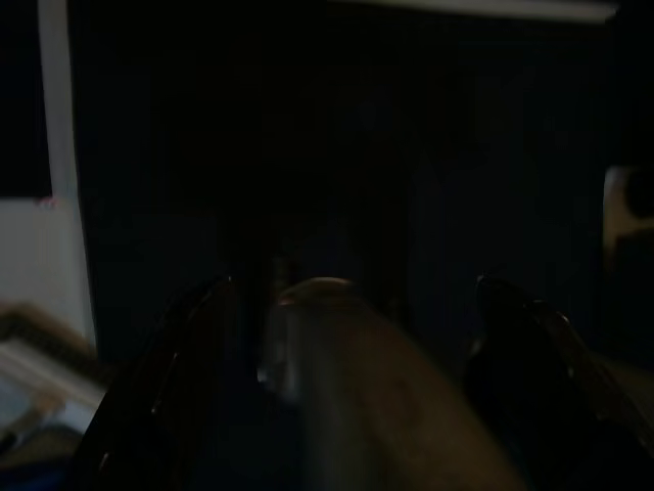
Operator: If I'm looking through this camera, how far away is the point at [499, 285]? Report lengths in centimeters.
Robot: It's 11.3cm away.
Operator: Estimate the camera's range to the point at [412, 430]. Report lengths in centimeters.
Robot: Close to 12.6cm.
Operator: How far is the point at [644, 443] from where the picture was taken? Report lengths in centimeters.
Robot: The depth is 6.2cm.
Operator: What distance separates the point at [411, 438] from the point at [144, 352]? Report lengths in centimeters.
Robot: That's roughly 8.3cm.
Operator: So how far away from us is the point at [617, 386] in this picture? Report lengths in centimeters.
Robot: Depth: 7.2cm.
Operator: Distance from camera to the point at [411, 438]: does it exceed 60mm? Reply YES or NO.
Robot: YES
